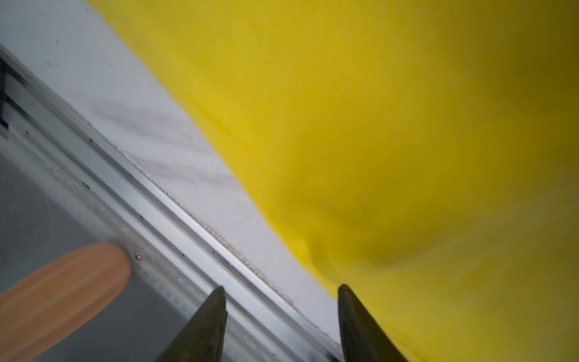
Prompt: how far is the metal rail @ <157, 204> off the gripper centerline, left or right? Answer in a sentence.
Response: Measured sideways from the fingers, the position of the metal rail @ <157, 204> is 114 millimetres to the left.

Prompt: How far ahead of the fingertips, in the direction they point, is the metal rail @ <157, 204>? Answer in a sentence.
Response: Measured along the approach axis, the fingertips are short of the metal rail @ <157, 204> by 100 millimetres.

